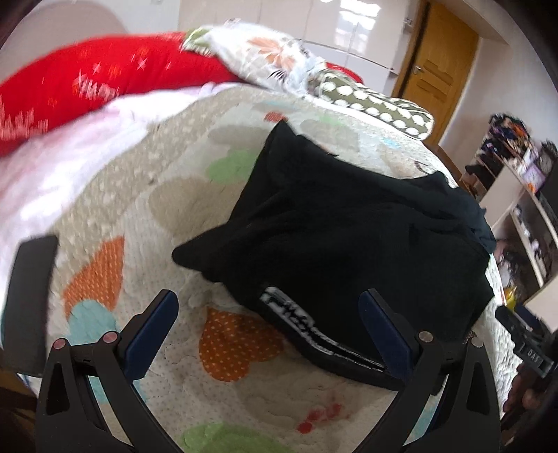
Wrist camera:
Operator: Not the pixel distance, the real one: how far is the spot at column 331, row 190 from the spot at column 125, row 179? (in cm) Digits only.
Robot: 25.2
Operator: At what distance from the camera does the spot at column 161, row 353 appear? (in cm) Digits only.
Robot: 12.0
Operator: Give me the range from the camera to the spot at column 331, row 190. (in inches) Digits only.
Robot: 8.8
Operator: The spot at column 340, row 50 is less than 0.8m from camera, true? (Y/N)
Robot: N
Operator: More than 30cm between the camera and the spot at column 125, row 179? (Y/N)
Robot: N
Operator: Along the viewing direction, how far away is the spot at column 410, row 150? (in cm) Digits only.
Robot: 44.4
